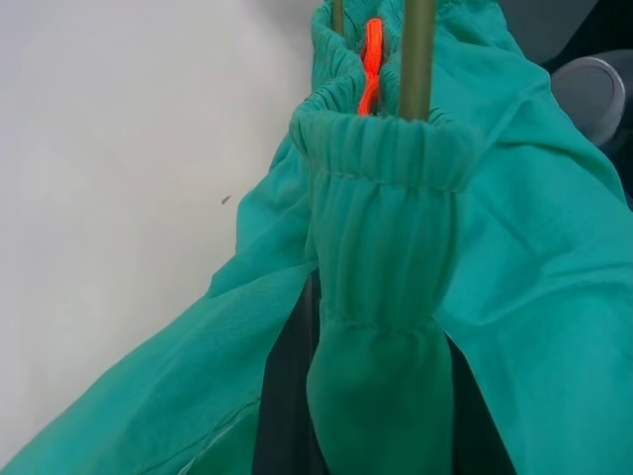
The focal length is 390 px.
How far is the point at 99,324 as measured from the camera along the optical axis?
18.9 centimetres

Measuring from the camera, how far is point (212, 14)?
0.894 ft

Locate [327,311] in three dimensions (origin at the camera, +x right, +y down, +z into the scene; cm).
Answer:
(0.2, 1.2, 6.4)

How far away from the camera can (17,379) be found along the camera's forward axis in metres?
0.184

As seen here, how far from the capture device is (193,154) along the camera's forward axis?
22.3 centimetres

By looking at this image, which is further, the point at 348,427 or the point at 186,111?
the point at 186,111

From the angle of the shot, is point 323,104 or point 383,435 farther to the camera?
point 323,104

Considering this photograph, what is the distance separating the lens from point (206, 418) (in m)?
0.098

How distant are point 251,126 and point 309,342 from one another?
186mm

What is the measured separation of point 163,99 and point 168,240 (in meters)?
0.101

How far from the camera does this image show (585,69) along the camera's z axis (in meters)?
0.329

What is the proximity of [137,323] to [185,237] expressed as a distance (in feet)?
0.156

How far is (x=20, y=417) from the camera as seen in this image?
177 millimetres

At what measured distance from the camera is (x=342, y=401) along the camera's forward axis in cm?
6.0

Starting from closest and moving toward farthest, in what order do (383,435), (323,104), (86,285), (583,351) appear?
(383,435)
(323,104)
(583,351)
(86,285)

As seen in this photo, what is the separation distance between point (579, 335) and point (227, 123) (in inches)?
7.85

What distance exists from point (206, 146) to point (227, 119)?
0.072ft

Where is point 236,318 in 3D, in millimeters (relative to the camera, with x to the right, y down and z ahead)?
(-21, 20, 100)

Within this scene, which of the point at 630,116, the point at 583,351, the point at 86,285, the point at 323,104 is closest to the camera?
the point at 323,104

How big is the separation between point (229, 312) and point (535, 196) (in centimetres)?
10.1

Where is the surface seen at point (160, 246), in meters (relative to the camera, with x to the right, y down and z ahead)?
(-0.081, 0.004, 0.202)

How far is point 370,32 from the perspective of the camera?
11.5 centimetres

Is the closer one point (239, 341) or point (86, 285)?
point (239, 341)
